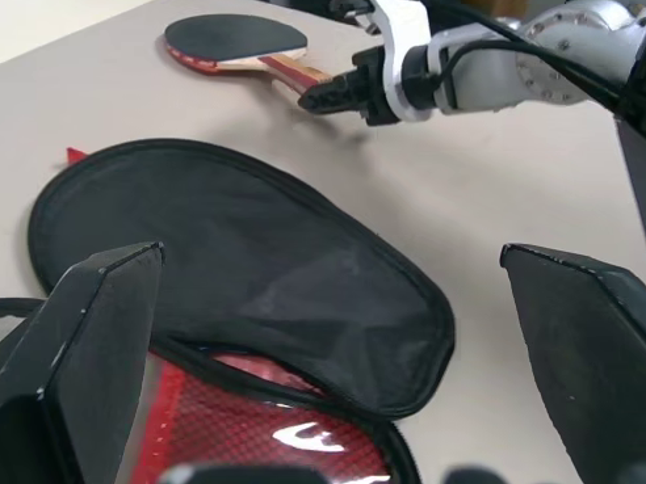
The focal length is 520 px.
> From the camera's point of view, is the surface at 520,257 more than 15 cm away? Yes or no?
no
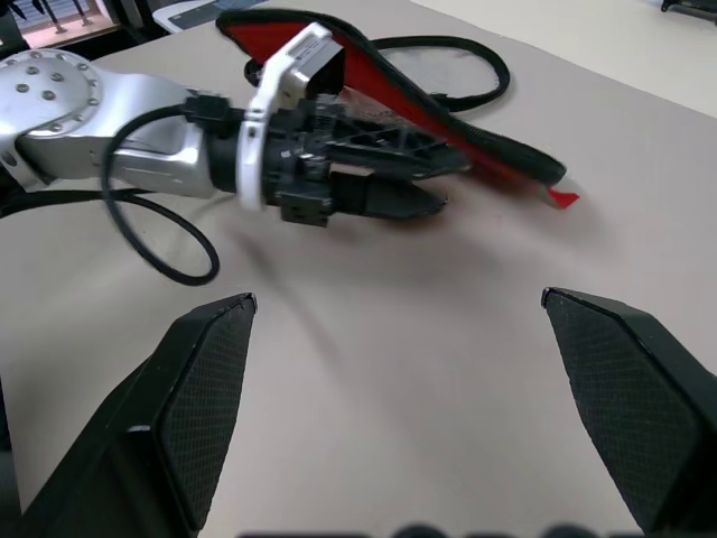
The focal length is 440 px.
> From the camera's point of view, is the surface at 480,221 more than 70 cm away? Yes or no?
no
